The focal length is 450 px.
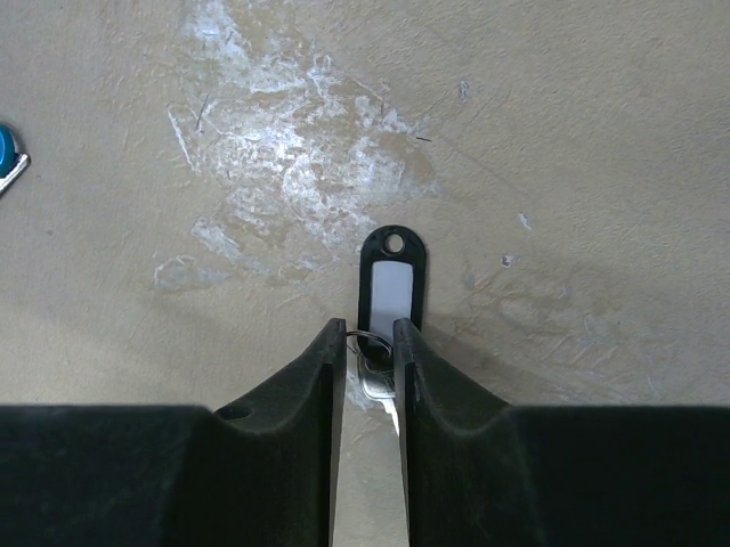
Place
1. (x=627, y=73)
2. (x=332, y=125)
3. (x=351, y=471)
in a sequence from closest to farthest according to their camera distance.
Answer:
(x=627, y=73) → (x=332, y=125) → (x=351, y=471)

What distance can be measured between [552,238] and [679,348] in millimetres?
51

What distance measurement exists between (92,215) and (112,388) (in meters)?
0.074

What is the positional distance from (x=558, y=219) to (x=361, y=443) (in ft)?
0.349

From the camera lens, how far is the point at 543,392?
5.84 inches

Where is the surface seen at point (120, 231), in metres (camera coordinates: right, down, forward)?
(-0.100, -0.019, 0.175)

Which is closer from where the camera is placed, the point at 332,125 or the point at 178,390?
the point at 332,125

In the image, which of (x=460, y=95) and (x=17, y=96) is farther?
(x=17, y=96)

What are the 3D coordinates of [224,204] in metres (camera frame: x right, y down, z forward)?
(-0.054, -0.027, 0.162)

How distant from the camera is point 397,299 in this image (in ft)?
0.502

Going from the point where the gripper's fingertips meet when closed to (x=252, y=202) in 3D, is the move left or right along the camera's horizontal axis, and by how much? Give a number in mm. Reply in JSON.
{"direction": "left", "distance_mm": 42}

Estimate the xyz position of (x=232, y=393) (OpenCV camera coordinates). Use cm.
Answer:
(-5.6, 4.6, 17.8)

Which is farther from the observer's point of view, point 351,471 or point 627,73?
point 351,471

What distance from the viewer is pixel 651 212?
0.426ft

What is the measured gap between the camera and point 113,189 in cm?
17.2

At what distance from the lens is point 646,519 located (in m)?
0.029

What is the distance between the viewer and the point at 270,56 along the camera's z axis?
5.80 inches

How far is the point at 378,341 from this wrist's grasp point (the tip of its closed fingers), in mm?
9

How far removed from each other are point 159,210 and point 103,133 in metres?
0.036

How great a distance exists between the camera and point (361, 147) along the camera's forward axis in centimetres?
14.6

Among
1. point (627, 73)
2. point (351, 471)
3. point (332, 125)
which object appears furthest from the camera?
point (351, 471)

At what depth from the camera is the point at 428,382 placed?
0.295 ft

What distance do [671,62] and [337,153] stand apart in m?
0.099

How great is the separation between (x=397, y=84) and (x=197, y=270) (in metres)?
0.099

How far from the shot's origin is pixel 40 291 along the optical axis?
7.54 inches

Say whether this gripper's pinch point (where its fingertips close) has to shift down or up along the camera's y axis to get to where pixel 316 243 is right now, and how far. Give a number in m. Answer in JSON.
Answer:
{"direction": "up", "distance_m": 0.028}

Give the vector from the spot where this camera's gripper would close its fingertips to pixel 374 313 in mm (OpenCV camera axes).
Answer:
(2, -4, 6)
